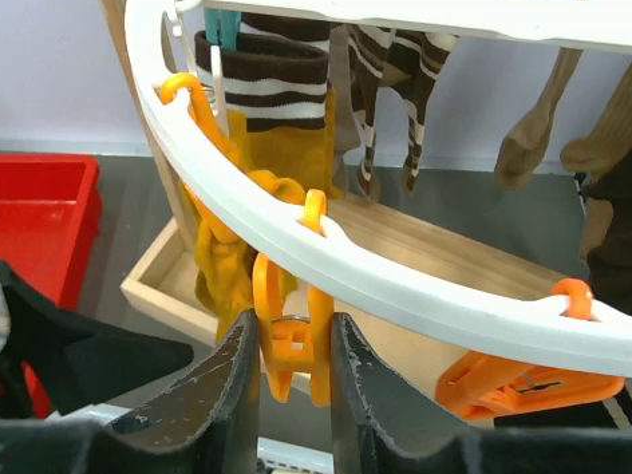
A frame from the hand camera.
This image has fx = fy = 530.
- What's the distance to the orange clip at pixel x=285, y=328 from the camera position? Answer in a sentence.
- The depth of the orange clip at pixel x=285, y=328 is 14 cm.
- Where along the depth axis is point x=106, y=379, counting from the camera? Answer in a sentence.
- Looking through the camera, point x=106, y=379 is about 28 cm away.
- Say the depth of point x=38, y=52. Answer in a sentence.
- The distance from the camera to point x=38, y=52 is 66 cm.
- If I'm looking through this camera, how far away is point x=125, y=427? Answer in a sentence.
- The distance from the camera to point x=125, y=427 is 7 cm.
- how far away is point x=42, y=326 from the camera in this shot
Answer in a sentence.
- The distance between the lens and point x=42, y=326 is 24 cm.
